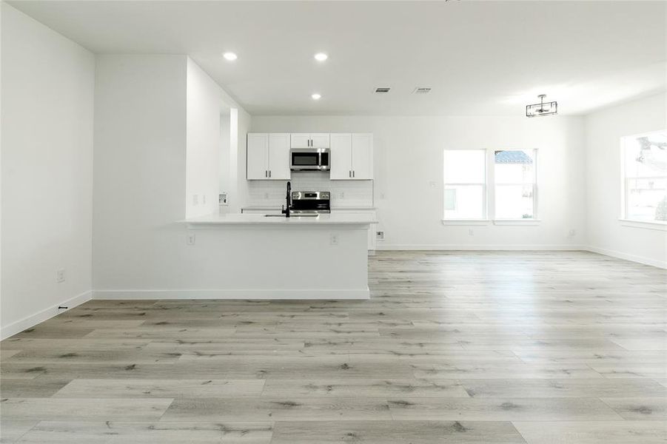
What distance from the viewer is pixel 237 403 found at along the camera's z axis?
6.34 feet

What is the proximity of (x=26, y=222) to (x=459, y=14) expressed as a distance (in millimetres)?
3918

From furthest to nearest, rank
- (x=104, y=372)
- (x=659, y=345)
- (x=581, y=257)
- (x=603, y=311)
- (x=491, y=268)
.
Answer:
(x=581, y=257), (x=491, y=268), (x=603, y=311), (x=659, y=345), (x=104, y=372)

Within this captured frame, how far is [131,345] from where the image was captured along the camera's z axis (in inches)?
107

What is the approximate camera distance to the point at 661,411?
6.10ft

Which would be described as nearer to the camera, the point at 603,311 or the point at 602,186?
the point at 603,311

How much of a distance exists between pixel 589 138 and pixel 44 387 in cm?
869

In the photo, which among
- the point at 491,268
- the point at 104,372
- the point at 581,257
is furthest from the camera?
the point at 581,257

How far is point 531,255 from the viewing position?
693 cm

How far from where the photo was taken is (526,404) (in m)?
1.92

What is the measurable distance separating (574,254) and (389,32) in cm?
583

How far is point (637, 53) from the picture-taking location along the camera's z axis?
4090mm

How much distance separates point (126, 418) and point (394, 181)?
6.29 meters

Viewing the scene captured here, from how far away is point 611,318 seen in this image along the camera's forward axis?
11.0 ft

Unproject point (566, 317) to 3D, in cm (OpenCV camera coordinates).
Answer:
(205, 84, 337)

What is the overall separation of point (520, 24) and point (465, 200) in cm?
457

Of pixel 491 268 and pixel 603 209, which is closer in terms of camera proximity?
pixel 491 268

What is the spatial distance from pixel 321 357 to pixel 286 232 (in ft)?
5.72

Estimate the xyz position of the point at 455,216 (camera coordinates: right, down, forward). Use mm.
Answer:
(2427, -110, 7629)

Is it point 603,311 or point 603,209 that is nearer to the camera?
point 603,311

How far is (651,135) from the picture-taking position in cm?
603

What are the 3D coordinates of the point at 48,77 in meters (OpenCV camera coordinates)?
(-2.47, -1.25, 3.32)

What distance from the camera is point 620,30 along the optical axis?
350cm
